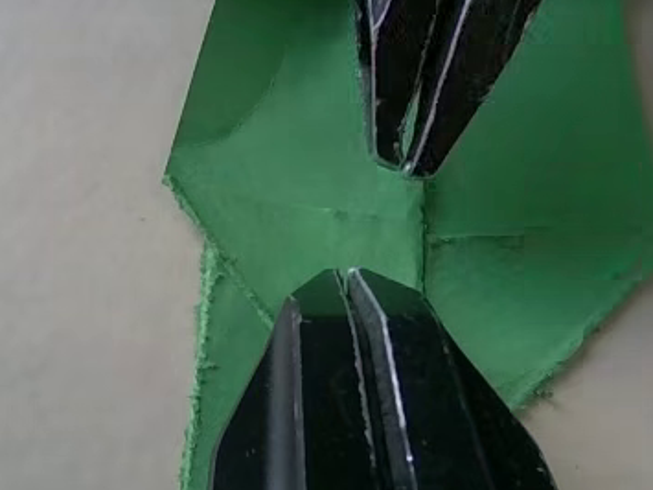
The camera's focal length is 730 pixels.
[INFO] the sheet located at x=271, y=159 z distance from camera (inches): 5
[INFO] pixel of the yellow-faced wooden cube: Can't see any yellow-faced wooden cube.
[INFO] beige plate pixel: Not visible.
